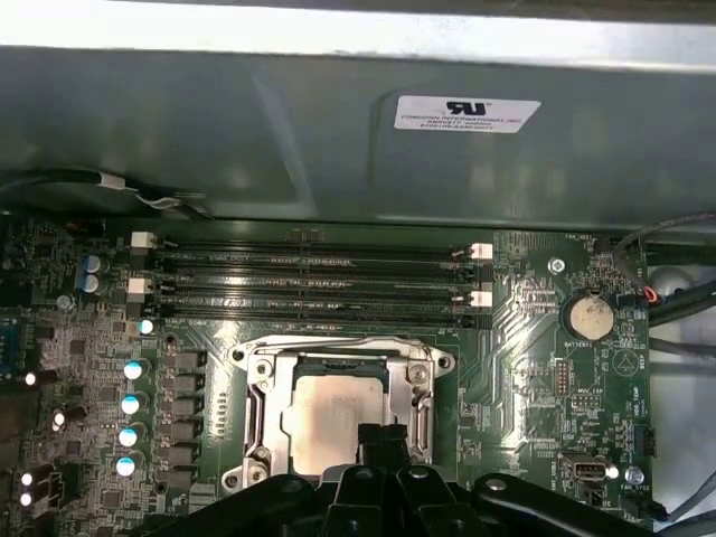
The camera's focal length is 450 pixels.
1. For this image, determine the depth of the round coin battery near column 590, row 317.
~200 millimeters
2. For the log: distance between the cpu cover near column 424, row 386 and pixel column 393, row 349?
~21 millimeters
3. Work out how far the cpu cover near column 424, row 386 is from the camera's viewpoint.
~197 millimeters
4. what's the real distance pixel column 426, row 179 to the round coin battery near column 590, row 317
~110 millimeters
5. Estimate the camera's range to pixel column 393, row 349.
~201 millimeters
